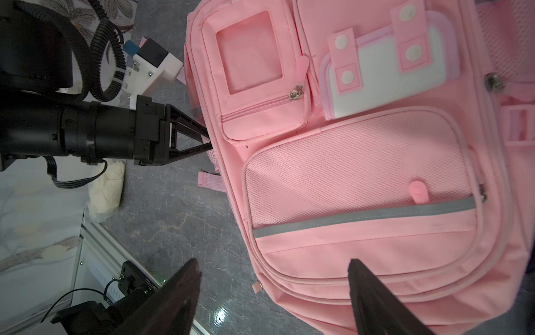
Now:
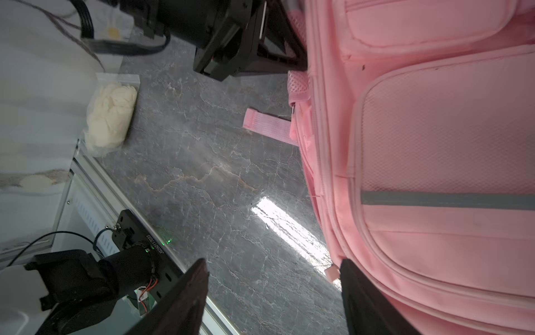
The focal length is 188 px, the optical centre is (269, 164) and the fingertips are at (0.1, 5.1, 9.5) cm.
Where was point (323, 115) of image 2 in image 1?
[227, 182]
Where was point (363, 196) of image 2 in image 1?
[254, 233]
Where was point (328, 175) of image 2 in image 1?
[239, 220]
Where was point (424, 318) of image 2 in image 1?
[309, 304]
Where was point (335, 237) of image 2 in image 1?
[253, 260]
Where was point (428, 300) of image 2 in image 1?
[308, 292]
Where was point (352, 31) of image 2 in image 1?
[226, 135]
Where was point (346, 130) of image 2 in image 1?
[241, 190]
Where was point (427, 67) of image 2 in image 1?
[275, 146]
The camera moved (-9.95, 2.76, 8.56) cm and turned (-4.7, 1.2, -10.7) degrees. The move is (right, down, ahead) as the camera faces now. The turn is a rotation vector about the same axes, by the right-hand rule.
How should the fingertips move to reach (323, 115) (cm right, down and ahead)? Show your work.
In image 1: (227, 182)
Lens distortion: small
Corrected for the turn = (227, 182) rotated by (4.7, -1.2, 10.7) degrees = (222, 158)
Disparity in x = 222 - 323 = -101 px
Pixels from centre = 222 - 269 = -47 px
Depth = (focal length * move right - pixels from centre * move ahead) / disparity = (188 * (-9.95) - (-47) * 8.56) / (-101) = (-1870.6 - (-402.32)) / (-101) = -1468.28 / (-101) = 14.5 cm
Right of the camera ~ 4.2 cm
Down from the camera ~ -3.5 cm
Offset = (right, down, depth) - fingertips = (4.2, -3.5, 14.5) - (0.1, 5.1, 9.5) = (4.1, -8.6, 5.0) cm
Between the fingers? no
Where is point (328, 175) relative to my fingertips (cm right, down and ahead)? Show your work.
In image 1: (239, 220)
Lens distortion: small
Corrected for the turn = (239, 220) rotated by (4.7, -1.2, 10.7) degrees = (227, 197)
Disparity in x = 227 - 328 = -101 px
Pixels from centre = 227 - 269 = -42 px
Depth = (focal length * move right - pixels from centre * move ahead) / disparity = (188 * (-9.95) - (-42) * 8.56) / (-101) = (-1870.6 - (-359.52)) / (-101) = -1511.08 / (-101) = 15.0 cm
Right of the camera = (x - centre x) * depth / focal length = (328 - 269) * 15.0 / 188 = 4.7 cm
Down from the camera = (y - centre y) * depth / focal length = (175 - 164) * 15.0 / 188 = 0.9 cm
Offset = (right, down, depth) - fingertips = (4.7, 0.9, 15.0) - (0.1, 5.1, 9.5) = (4.6, -4.2, 5.5) cm
Between the fingers? no
